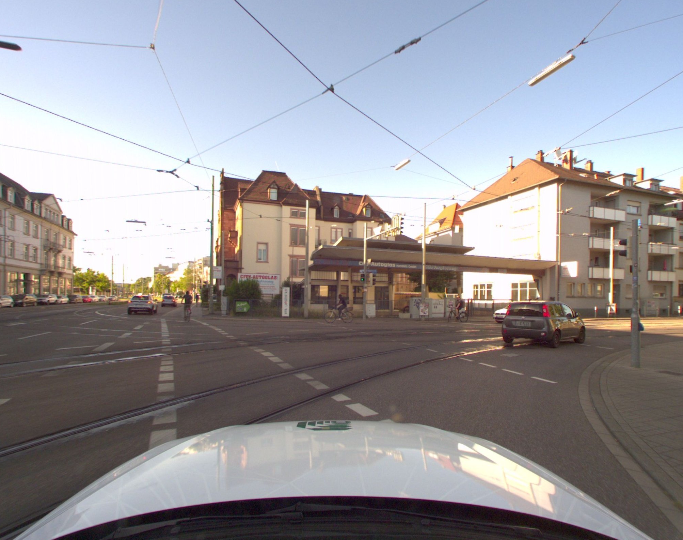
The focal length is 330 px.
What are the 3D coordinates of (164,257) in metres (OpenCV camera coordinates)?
(-32.18, -2.19, 57.92)

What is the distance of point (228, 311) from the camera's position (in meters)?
26.0

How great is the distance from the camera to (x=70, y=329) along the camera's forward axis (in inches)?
527

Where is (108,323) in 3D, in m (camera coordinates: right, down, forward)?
(-11.79, 2.67, 15.69)

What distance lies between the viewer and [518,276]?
35.3 meters

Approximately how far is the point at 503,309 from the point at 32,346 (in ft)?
47.5

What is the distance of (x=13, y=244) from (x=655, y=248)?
7850 centimetres

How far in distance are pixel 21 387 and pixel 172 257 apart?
196 ft

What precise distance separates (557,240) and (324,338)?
29012 mm

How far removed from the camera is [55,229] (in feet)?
184

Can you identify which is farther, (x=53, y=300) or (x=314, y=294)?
(x=53, y=300)

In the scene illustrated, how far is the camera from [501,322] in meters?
11.4

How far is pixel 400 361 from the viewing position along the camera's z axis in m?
7.95

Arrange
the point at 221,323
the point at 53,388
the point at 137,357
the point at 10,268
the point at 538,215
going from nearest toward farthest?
the point at 53,388 → the point at 137,357 → the point at 221,323 → the point at 538,215 → the point at 10,268

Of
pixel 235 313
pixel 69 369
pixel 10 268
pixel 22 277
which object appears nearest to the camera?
pixel 69 369

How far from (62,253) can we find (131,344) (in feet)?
222

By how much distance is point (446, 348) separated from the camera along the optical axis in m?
10.1

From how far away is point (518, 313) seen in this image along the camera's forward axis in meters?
11.2

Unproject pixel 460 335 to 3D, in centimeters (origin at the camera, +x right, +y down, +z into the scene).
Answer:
(477, 266, 1364)

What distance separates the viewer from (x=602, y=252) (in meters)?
36.1

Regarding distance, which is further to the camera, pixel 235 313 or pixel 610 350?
pixel 235 313

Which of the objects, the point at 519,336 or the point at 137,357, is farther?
the point at 519,336

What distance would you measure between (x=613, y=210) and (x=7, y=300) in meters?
65.7
